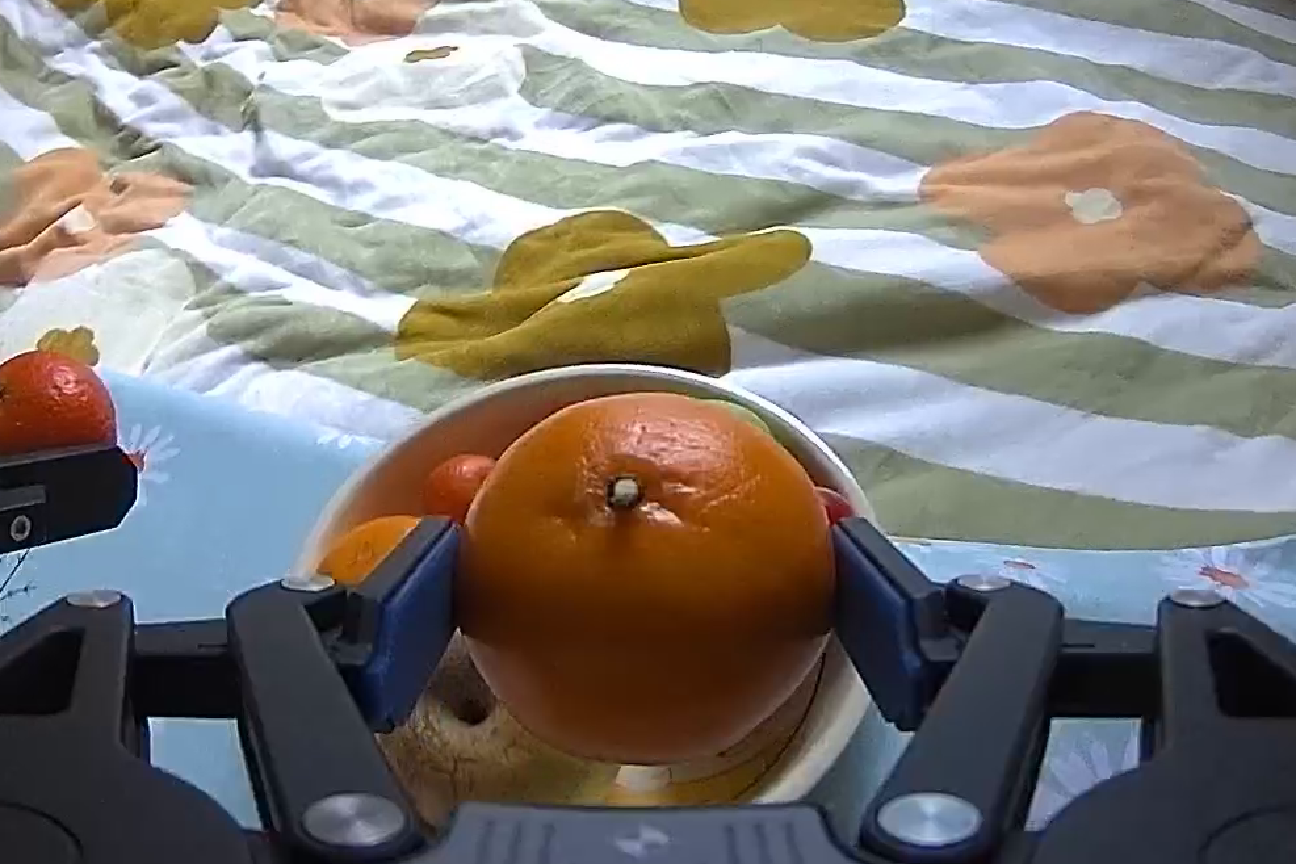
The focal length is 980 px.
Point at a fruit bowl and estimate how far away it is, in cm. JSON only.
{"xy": [462, 738], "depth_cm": 23.9}
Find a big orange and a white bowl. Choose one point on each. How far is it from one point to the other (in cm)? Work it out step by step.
Big orange: pixel (644, 561), depth ≈ 11.7 cm
White bowl: pixel (820, 745), depth ≈ 25.0 cm
Gap in the image plane ≈ 10.5 cm
Depth gap = 25.0 - 11.7 = 13.3 cm
Straight-line distance = √(gap in the image plane² + depth gap²) = √(10.5² + 13.3²) = 16.9 cm
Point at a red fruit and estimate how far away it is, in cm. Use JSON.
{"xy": [38, 401], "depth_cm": 18.0}
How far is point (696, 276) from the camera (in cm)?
70.5
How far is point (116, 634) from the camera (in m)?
0.079
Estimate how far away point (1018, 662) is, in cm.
7.8
